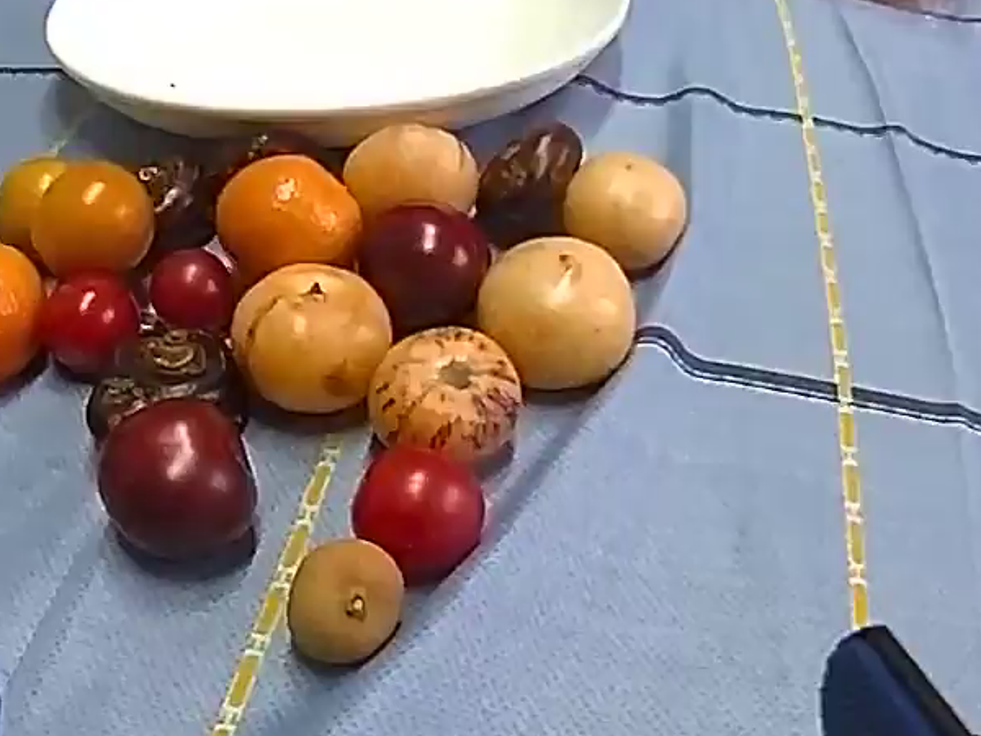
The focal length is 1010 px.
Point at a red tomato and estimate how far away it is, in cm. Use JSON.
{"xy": [417, 504], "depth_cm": 23.7}
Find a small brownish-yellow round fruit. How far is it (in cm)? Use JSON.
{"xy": [344, 607], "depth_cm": 21.6}
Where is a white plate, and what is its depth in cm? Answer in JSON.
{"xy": [326, 17], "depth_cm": 46.6}
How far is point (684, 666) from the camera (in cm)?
22.7
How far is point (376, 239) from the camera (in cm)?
29.6
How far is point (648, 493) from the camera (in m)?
0.265
